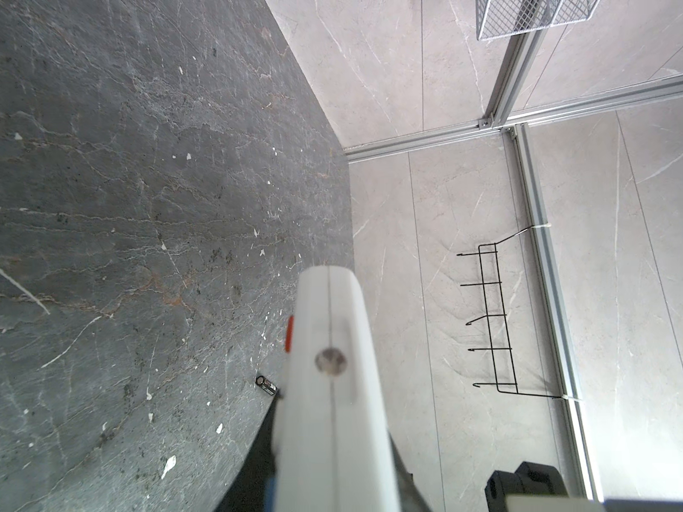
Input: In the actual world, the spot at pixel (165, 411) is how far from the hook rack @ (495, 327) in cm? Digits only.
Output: 76.5
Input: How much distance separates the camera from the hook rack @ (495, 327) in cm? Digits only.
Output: 76.2
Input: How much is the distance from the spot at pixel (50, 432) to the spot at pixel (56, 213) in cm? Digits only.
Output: 10.1
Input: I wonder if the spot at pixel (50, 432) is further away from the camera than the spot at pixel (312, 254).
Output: no
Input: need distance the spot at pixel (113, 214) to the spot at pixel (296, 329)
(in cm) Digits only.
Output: 16.7
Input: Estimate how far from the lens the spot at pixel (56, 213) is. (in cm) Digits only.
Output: 13.9
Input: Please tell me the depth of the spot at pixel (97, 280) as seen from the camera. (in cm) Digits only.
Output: 15.8
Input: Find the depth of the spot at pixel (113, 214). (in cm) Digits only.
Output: 16.8
